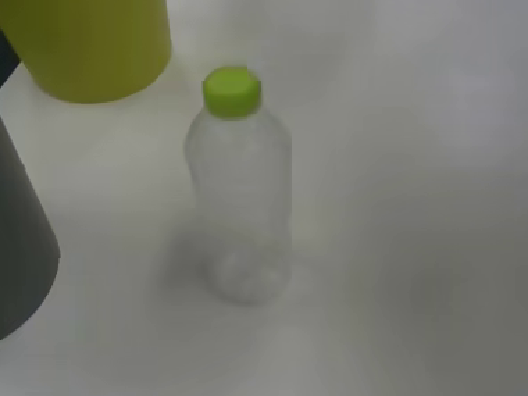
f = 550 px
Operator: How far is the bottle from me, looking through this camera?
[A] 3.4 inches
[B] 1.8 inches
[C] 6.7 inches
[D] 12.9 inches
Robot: [D]
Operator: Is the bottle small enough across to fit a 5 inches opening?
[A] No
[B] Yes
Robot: [B]
